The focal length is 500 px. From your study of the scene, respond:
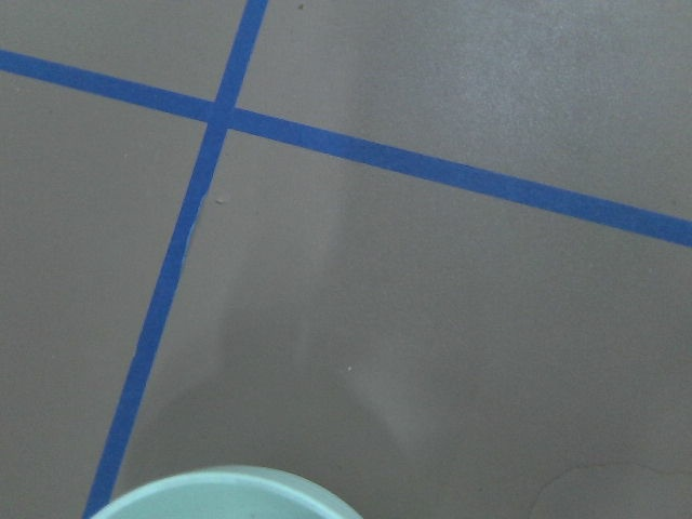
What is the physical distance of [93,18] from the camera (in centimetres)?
23.8

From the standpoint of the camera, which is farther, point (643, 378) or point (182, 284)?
point (182, 284)

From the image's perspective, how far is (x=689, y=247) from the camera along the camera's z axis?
196 millimetres

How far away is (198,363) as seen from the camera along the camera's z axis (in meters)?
0.217

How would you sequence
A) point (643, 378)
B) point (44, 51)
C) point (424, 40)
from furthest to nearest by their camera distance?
point (44, 51)
point (424, 40)
point (643, 378)

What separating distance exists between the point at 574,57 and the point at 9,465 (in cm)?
30.5

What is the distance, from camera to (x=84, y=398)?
222 millimetres

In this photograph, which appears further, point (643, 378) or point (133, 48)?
point (133, 48)

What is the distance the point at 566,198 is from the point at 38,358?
0.242 meters

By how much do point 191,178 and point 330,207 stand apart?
2.55 inches

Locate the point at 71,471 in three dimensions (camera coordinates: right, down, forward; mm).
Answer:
(-122, 95, 220)

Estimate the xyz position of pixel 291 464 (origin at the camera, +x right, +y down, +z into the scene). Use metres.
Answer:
(-0.023, 0.086, 0.209)

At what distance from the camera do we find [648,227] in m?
0.199

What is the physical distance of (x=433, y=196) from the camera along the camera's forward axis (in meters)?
0.210

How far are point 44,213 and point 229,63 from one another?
11.1 centimetres

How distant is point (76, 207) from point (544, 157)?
0.686 feet

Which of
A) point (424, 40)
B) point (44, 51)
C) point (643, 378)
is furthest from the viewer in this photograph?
point (44, 51)

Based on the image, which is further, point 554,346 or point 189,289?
point 189,289

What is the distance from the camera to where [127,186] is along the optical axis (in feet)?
0.749

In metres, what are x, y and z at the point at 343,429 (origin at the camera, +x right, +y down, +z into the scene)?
(-0.001, 0.071, 0.207)

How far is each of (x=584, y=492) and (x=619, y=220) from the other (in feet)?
0.355

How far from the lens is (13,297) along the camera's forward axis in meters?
0.231

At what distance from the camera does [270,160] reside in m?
0.221
